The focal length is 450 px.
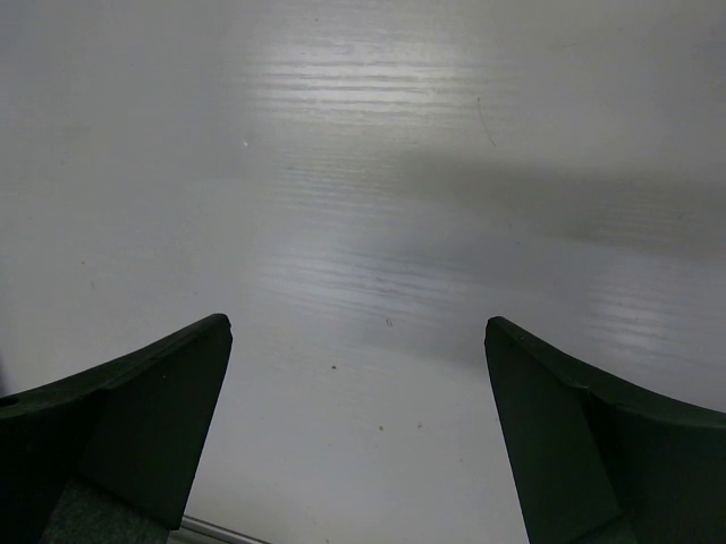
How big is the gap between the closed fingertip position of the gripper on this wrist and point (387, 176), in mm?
73

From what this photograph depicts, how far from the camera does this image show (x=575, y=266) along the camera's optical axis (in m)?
0.182

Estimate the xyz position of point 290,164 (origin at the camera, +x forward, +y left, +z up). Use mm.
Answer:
(202, 37, 47)

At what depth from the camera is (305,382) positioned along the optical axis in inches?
9.71

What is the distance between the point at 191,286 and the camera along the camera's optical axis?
24.5cm

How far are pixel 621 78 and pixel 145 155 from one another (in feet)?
0.699

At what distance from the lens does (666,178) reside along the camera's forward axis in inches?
6.34

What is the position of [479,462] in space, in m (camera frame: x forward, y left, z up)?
(0.233, -0.056, -0.102)

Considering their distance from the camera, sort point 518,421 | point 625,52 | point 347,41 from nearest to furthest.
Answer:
point 518,421, point 625,52, point 347,41

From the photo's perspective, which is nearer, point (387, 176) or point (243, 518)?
point (387, 176)

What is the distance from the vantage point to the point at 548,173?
172 mm

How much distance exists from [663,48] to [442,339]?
0.141 meters

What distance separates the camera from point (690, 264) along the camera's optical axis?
0.169 meters

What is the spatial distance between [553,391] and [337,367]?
0.159 m

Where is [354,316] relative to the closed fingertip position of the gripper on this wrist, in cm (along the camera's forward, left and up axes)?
(7.2, 0.3, -0.5)

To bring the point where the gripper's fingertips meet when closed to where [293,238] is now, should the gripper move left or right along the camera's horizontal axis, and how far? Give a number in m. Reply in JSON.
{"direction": "left", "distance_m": 0.033}

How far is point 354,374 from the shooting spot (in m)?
0.235

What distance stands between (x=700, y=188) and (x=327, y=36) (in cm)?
15.2

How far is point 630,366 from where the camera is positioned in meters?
0.190

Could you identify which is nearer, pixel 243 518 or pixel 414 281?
pixel 414 281

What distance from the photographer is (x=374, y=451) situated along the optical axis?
251mm

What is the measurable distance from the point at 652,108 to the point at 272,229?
0.538ft

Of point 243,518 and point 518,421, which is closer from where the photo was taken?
point 518,421

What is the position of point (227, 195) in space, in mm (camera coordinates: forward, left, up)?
(217, 71, 36)

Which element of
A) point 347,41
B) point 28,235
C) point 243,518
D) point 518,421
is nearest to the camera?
point 518,421

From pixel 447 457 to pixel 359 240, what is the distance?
0.416ft

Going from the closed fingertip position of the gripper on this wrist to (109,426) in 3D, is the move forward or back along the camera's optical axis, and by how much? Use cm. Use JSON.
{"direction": "back", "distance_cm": 6.4}
